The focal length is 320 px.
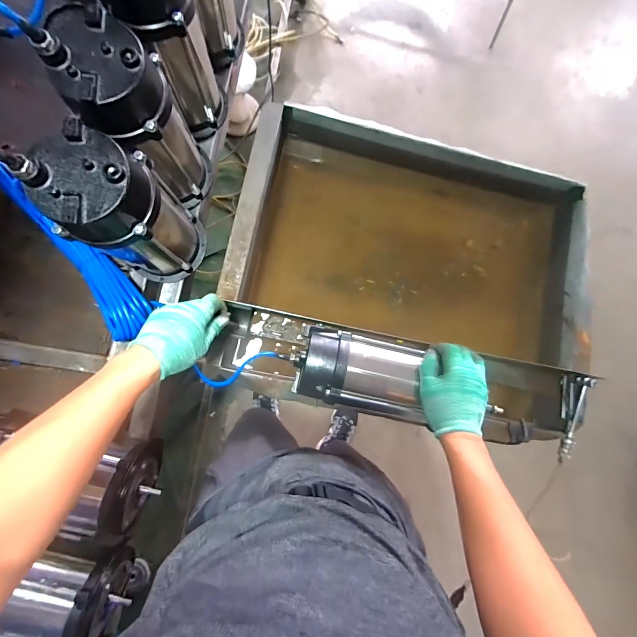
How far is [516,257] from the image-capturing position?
0.805m

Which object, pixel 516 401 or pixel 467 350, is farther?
pixel 516 401

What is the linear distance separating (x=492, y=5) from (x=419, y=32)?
0.351 metres

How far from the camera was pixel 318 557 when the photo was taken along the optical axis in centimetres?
28.7

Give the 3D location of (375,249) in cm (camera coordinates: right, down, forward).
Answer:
(15.3, -18.6, 84.7)

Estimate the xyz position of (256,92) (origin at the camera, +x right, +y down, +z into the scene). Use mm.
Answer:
(-276, -1000, 1398)

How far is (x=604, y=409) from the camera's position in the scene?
1337mm

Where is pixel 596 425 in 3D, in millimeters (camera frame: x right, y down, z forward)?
(1185, 458, 1350)

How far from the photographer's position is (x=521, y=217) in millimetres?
796

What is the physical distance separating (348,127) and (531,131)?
153.8cm

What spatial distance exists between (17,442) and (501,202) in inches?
39.60

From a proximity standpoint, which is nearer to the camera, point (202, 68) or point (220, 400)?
point (202, 68)

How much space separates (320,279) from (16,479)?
2.167 feet

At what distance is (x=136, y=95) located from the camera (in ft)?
1.222

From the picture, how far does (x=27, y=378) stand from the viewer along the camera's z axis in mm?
536

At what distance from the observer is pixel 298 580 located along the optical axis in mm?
262

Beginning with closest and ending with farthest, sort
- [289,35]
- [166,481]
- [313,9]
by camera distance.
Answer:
[166,481] < [289,35] < [313,9]

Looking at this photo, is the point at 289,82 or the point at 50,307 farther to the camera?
the point at 289,82

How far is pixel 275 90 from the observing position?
140.1 centimetres

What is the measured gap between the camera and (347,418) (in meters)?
1.280

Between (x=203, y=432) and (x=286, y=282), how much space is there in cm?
67.4

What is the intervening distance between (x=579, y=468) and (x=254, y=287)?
63.84 inches

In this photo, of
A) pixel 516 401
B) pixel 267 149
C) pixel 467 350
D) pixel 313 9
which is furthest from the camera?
pixel 313 9
